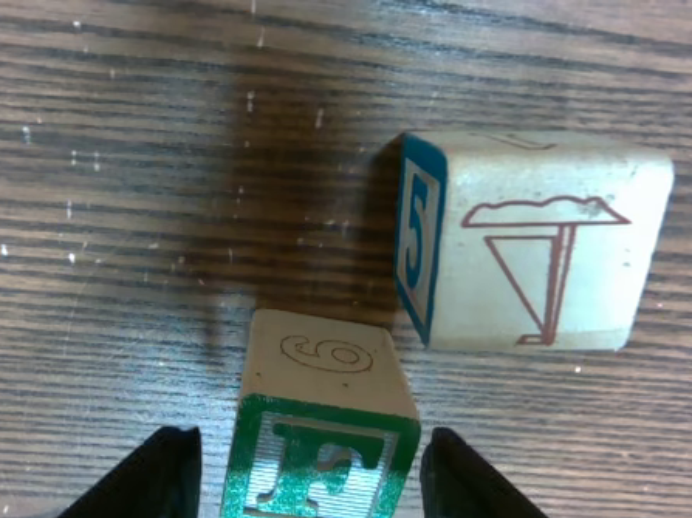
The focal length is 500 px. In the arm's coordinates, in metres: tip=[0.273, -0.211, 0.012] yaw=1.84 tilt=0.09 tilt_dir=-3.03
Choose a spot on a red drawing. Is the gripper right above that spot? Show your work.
Red drawing: pixel (541, 240)
Spot straight below the gripper: (288, 456)
Error right in the picture ≈ 0.035 m
Error up in the picture ≈ 0.046 m
Picture right, in the arm's axes = (cos(yaw), sin(yaw)) = (cos(1.84), sin(1.84)) = (-0.266, 0.964)
Picture up, in the arm's axes = (-sin(yaw), cos(yaw)) = (-0.964, -0.266)
Move = error right · picture right + error up · picture up = 0.035 · (-0.266, 0.964) + 0.046 · (-0.964, -0.266) = (-0.054, 0.022) m
Goal = tip + move = (0.273, -0.211) + (-0.054, 0.022) = (0.219, -0.189) m
Distance to move = √((-0.054)² + 0.022²) = 0.058 m
Lined up (within 0.02 m)? 0.058 ≥ 0.02, so no
